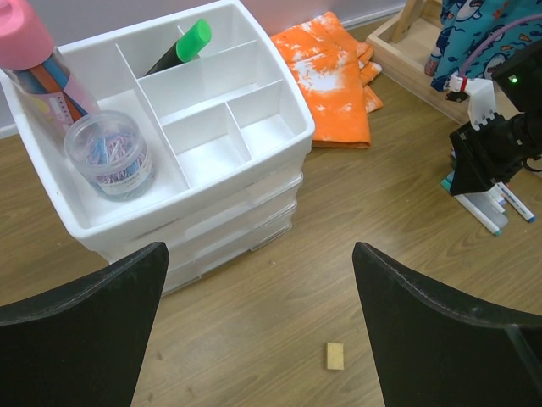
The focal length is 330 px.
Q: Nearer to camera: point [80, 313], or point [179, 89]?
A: point [80, 313]
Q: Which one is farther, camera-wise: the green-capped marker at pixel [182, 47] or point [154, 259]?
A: the green-capped marker at pixel [182, 47]
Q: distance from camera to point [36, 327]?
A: 2.7 inches
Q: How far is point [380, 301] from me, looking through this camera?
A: 4.5 inches
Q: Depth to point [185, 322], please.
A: 17.7 inches
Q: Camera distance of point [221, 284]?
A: 18.7 inches
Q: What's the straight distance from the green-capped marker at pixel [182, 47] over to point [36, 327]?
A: 11.3 inches
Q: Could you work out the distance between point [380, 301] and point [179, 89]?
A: 11.4 inches
